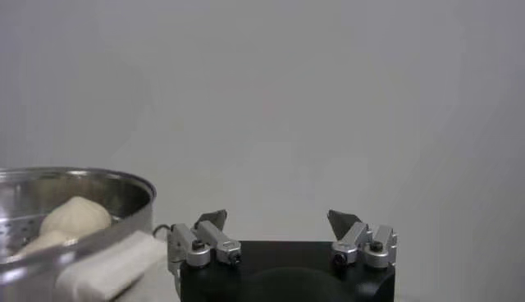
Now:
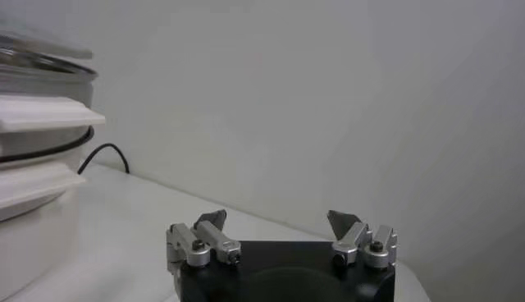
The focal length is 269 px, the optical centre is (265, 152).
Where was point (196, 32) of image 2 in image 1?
[227, 111]
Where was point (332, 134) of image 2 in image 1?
[375, 189]
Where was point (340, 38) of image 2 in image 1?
[367, 97]
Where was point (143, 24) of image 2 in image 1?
[178, 111]
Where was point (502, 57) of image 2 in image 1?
out of view
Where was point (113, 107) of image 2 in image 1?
[161, 188]
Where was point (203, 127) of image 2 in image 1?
[245, 197]
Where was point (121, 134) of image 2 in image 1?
[171, 211]
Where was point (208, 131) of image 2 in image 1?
[251, 200]
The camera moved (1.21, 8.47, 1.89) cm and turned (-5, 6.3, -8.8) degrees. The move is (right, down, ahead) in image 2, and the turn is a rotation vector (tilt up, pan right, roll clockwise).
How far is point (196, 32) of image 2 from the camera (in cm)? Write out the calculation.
In image 1: (227, 111)
Lens distortion: small
Corrected for the turn = (227, 111) rotated by (5, -6.3, 8.8) degrees = (204, 78)
Shift in y = 78 - 32 = 46 px
Pixels from centre = 78 - 152 = -74 px
Depth = (focal length * move down - pixels from centre * move ahead) / shift = (269 * 8.47 - (-74) * 1.89) / 46 = (2278.43 - (-139.86)) / 46 = 2418.29 / 46 = 52.6 cm
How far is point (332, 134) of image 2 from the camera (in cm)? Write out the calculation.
In image 1: (375, 189)
Lens distortion: small
Corrected for the turn = (375, 189) rotated by (5, -6.3, 8.8) degrees = (336, 178)
Shift in y = 178 - 134 = 44 px
Pixels from centre = 178 - 152 = 26 px
Depth = (focal length * move down - pixels from centre * move ahead) / shift = (269 * 8.47 - 26 * 1.89) / 44 = (2278.43 - 49.14) / 44 = 2229.29 / 44 = 50.7 cm
